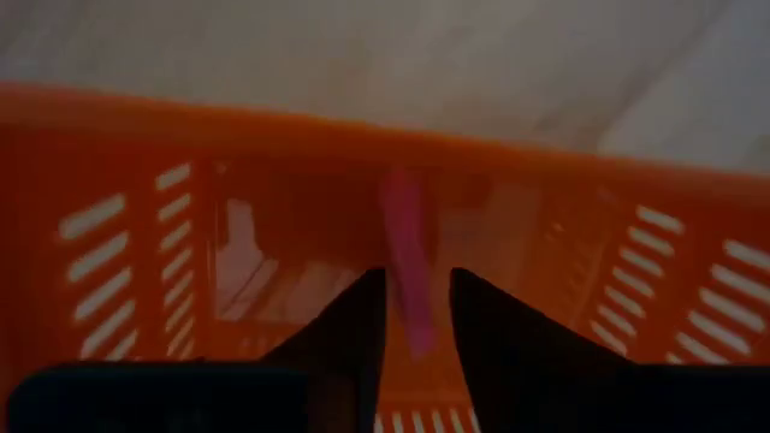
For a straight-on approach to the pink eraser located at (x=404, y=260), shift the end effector 5 millimeters to the left and 2 millimeters up.
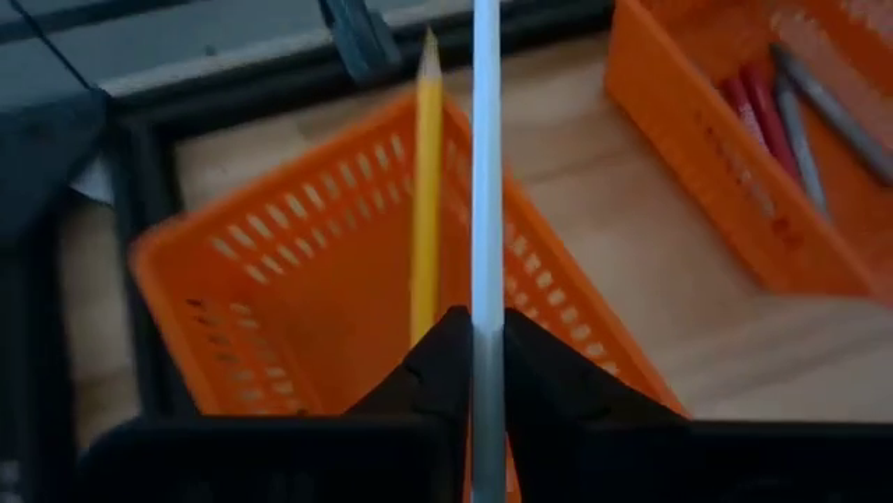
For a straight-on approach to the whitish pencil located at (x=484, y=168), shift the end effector 2 millimeters to the left and 39 millimeters up.
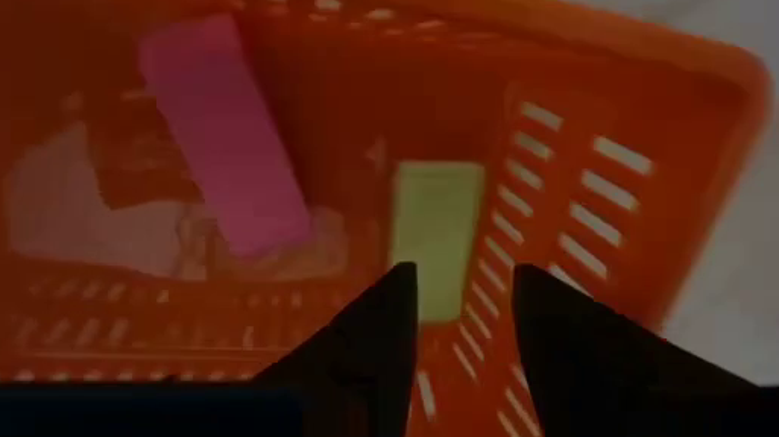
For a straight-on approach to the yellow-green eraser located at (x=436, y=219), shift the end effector 8 millimeters to the left and 8 millimeters up.
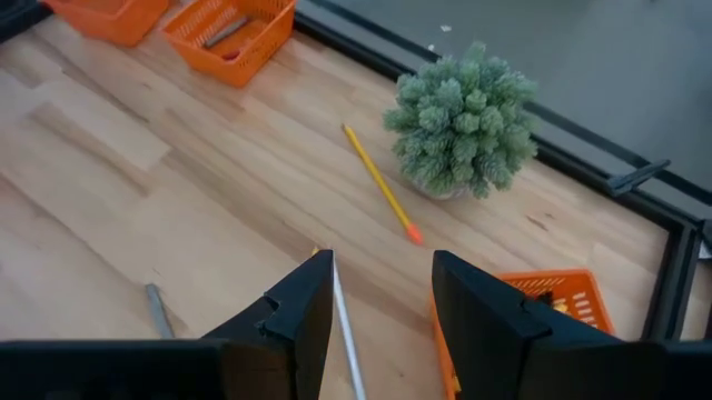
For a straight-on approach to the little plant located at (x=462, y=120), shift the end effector 82 millimeters to the right and 12 millimeters up.
